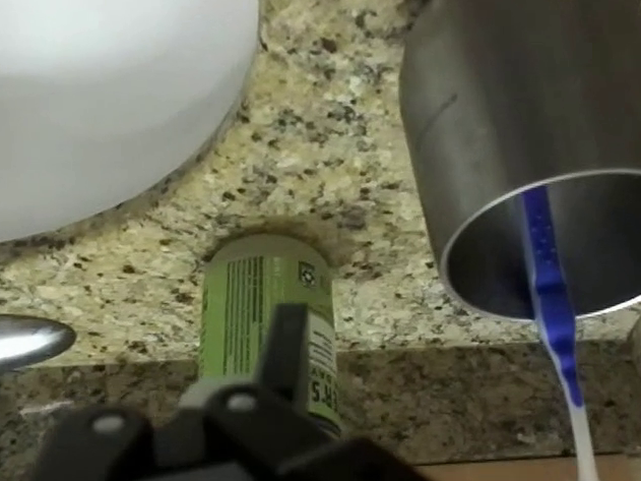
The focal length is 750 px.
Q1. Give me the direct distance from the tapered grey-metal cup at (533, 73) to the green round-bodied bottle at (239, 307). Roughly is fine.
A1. 8 inches

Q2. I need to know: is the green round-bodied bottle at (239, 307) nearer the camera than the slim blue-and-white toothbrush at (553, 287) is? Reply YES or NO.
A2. NO

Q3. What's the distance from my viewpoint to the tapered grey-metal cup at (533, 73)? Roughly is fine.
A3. 9 inches

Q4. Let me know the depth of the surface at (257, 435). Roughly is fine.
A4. 4 inches

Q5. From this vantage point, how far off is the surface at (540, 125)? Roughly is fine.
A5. 8 inches

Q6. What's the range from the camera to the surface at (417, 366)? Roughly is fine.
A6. 20 inches

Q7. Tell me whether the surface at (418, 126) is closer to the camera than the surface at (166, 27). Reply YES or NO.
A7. YES

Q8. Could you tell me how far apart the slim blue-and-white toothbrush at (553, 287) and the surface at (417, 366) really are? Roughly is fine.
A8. 10 inches

